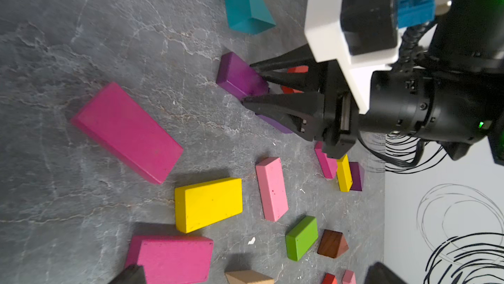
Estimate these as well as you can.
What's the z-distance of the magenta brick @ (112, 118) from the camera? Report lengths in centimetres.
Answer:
13.4 centimetres.
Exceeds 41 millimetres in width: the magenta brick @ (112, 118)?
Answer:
No.
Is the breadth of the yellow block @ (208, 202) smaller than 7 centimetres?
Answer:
Yes.
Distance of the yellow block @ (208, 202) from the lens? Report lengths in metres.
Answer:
0.186 metres.
